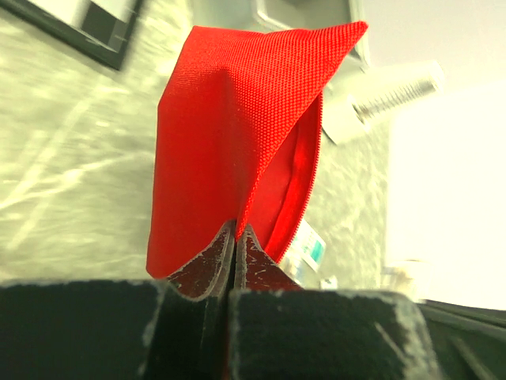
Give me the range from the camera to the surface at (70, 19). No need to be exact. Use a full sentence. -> In camera coordinates, the surface at (70, 19) has a depth of 277 mm.
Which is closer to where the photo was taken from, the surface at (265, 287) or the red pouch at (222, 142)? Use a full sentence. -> Of the red pouch at (222, 142) and the surface at (265, 287), the one nearer the lens is the surface at (265, 287).
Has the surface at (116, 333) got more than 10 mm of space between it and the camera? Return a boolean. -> true
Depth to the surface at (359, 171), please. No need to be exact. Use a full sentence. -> From where the picture was taken, the surface at (359, 171) is about 704 mm away.
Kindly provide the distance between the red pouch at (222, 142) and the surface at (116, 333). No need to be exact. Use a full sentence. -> The estimated distance from the surface at (116, 333) to the red pouch at (222, 142) is 116 mm.
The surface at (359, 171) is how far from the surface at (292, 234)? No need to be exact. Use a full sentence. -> Measured in 3D, the distance from the surface at (292, 234) to the surface at (359, 171) is 568 mm.
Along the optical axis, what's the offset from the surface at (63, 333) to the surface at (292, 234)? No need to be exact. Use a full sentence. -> The surface at (292, 234) is more remote from the camera than the surface at (63, 333) by 155 mm.
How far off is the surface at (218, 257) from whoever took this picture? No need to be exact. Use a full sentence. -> The range from the camera to the surface at (218, 257) is 97 mm.
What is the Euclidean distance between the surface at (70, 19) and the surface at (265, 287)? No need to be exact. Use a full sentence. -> The actual distance between the surface at (70, 19) and the surface at (265, 287) is close to 317 mm.
